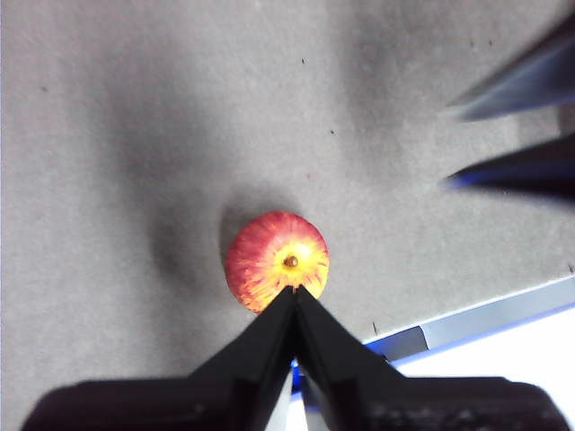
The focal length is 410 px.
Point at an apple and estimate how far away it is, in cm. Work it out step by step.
Location: (278, 251)
Endpoints: (225, 272), (326, 246)
Size in pixels = √((326 − 225)² + (272 − 246)²) = 104 px
Physical size ≈ 7.9 cm
Distance = focal length × physical size / size in pixels = 410 × 7.9 / 104 = 31.1 cm
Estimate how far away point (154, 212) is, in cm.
32.6
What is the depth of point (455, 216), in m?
0.391
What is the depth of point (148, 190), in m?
0.328
